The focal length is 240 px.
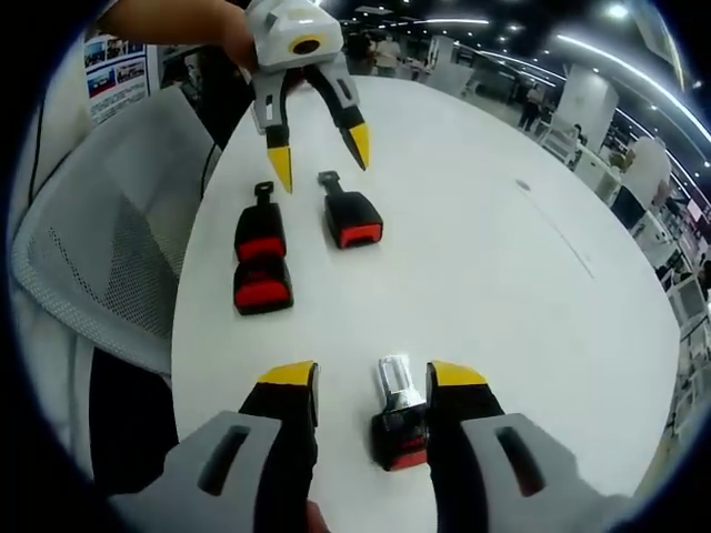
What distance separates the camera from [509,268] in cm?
26.8

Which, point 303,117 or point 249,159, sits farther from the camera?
point 303,117

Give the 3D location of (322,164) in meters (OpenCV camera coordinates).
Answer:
(-0.068, -0.174, 0.373)

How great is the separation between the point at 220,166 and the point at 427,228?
0.39m

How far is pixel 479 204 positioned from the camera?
356 mm

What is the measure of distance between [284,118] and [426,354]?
0.26 metres

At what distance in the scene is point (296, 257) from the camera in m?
0.24

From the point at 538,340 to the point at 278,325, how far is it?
27.4cm

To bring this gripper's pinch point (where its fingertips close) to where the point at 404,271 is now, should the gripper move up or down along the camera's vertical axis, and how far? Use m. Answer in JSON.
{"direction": "up", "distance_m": 0.056}

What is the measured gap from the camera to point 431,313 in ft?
0.70

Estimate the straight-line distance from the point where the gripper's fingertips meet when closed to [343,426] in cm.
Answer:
6.2

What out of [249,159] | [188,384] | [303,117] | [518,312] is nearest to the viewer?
[188,384]

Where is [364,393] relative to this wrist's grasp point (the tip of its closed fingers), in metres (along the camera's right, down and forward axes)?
(-0.002, 0.036, 0.036)

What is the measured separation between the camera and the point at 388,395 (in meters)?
0.16

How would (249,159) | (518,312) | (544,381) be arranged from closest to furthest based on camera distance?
1. (544,381)
2. (518,312)
3. (249,159)

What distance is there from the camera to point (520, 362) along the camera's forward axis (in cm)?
18.5

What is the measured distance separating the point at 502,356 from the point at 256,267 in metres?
0.24

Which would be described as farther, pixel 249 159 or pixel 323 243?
pixel 249 159

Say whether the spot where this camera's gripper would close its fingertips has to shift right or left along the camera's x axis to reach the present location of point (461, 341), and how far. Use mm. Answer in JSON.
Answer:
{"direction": "right", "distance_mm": 88}

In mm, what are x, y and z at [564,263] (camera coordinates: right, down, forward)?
(354, -4, 297)

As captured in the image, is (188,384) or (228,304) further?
(228,304)

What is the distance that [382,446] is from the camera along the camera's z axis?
0.13 metres

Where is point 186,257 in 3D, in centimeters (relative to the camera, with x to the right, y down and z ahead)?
(-21.0, -1.1, 22.3)

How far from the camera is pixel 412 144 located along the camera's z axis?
1.482 ft

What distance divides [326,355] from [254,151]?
0.42 metres

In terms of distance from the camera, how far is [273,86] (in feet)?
0.52

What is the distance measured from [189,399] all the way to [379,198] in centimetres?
33.1
